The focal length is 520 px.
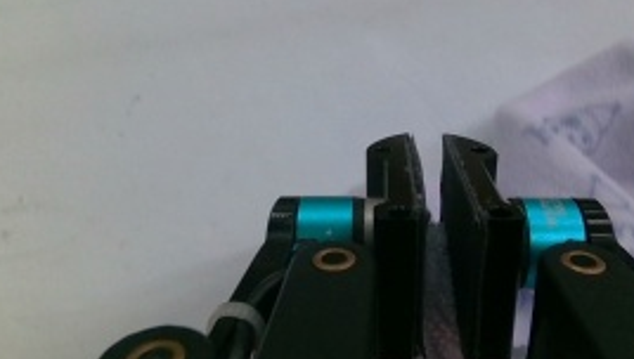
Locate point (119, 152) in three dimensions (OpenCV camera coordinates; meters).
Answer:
(-0.066, -0.009, 0.181)

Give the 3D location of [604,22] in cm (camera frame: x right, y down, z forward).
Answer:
(15.5, -8.5, 25.8)

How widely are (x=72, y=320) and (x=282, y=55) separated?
12.5cm

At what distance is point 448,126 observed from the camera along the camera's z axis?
0.201 m

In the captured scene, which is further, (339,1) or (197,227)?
(339,1)

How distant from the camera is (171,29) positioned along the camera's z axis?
8.72 inches

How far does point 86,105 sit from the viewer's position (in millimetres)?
193

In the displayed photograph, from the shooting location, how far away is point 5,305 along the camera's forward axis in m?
0.148

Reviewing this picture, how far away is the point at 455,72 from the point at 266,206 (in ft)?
0.354

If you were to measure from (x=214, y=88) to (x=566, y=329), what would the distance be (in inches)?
6.62

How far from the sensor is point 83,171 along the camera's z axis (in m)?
0.176

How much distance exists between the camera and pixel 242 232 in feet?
0.547

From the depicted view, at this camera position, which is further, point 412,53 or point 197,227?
point 412,53

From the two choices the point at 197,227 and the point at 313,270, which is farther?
the point at 197,227

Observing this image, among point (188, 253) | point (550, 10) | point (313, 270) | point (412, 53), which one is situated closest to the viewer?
point (313, 270)

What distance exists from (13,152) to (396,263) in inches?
5.90

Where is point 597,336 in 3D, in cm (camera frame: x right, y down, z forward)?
(3.0, 1.7, 5.3)

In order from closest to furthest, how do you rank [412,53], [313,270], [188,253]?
[313,270] < [188,253] < [412,53]

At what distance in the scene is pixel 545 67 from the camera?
0.230 m

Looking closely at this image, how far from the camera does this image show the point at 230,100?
200 millimetres

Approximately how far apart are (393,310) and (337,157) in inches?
4.36

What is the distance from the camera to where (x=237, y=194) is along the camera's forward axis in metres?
0.175

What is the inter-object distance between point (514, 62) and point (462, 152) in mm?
157
